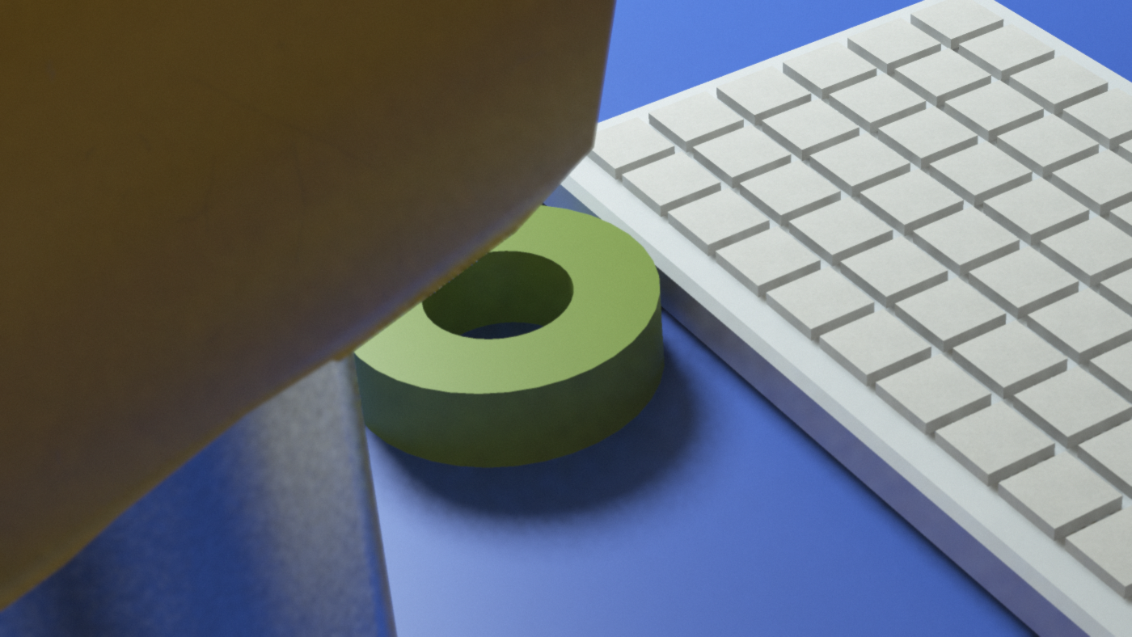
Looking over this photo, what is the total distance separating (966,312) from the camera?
1.644 ft

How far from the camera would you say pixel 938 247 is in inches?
20.49

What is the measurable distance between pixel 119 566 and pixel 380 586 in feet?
0.175

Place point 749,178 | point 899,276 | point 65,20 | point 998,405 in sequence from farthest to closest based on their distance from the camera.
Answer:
point 749,178 → point 899,276 → point 998,405 → point 65,20

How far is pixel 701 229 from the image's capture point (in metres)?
0.533

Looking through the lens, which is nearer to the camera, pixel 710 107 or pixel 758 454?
pixel 758 454

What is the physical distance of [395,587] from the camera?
0.472m

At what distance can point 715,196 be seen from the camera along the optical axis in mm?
543

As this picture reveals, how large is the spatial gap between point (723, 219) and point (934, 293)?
0.053 metres

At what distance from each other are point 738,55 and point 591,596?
0.204 meters

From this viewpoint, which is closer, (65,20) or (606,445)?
(65,20)

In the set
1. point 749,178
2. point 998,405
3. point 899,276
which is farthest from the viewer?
point 749,178

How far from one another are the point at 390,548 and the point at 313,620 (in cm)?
20.6

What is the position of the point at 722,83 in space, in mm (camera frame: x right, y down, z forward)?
(37, -56, 588)

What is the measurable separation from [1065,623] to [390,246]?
22.3 centimetres

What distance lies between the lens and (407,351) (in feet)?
1.644

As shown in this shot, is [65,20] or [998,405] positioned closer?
[65,20]

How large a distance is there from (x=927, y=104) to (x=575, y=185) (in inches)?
3.38

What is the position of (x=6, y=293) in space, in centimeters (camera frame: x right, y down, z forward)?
(-4.7, -0.2, 20.8)

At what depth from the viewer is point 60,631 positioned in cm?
25.4

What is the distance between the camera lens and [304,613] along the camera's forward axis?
27.3 cm

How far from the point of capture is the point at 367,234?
244 mm

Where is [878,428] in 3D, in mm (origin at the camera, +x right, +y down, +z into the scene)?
(61, 21, 478)
